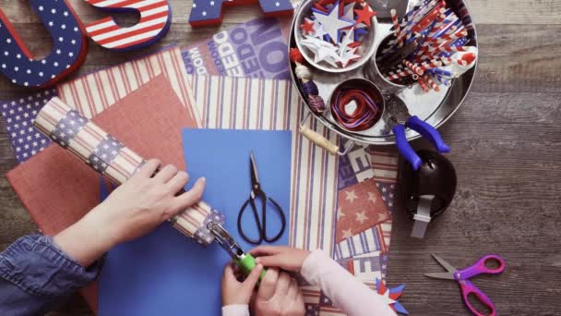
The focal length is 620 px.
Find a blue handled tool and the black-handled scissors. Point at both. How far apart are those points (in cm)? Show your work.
Blue handled tool: pixel (414, 125), depth ≈ 91.0 cm
Black-handled scissors: pixel (264, 203), depth ≈ 100.7 cm
Difference across the image ≈ 25.5 cm
Depth difference = 100.7 - 91.0 = 9.7 cm
Straight-line distance = √(difference across the image² + depth difference²) = √(25.5² + 9.7²) = 27.3 cm
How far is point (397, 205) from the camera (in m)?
1.014
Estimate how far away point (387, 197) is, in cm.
101.2
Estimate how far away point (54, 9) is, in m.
0.984
